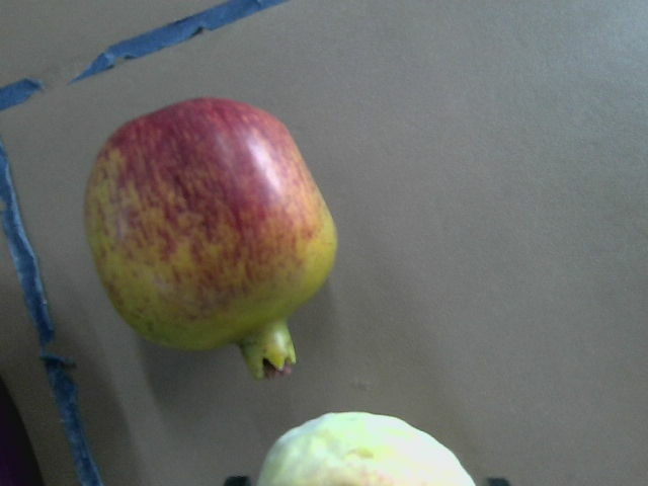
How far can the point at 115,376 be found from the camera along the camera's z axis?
0.596 feet

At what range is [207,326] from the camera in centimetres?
12.5

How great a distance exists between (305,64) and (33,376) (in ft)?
0.547

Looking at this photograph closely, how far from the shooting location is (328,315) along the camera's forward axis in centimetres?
18.4

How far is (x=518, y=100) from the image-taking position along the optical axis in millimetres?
195

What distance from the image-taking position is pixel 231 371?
181mm

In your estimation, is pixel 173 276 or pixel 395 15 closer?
pixel 173 276

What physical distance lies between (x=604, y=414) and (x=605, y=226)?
7.3 centimetres

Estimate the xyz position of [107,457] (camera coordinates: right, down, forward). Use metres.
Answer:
(-0.083, 0.082, 0.177)

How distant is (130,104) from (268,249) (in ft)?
0.395

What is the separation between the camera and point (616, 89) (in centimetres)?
19.5

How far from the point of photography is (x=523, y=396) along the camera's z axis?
0.585 ft

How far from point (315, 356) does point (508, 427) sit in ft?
0.255

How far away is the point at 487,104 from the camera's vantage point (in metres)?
0.195

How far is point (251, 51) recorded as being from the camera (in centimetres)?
20.0

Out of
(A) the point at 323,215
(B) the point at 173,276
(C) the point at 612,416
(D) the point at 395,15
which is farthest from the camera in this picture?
(D) the point at 395,15

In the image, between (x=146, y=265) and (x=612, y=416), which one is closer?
(x=146, y=265)

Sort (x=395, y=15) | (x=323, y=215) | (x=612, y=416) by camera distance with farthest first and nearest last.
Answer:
(x=395, y=15), (x=612, y=416), (x=323, y=215)

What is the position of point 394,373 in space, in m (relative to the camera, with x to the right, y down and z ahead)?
(0.027, 0.051, 0.180)

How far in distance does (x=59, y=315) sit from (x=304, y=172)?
0.399 feet

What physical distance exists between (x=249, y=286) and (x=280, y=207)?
0.022 meters

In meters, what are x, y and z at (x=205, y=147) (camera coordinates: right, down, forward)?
(-0.031, -0.024, 0.120)

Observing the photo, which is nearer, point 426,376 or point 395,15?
point 426,376
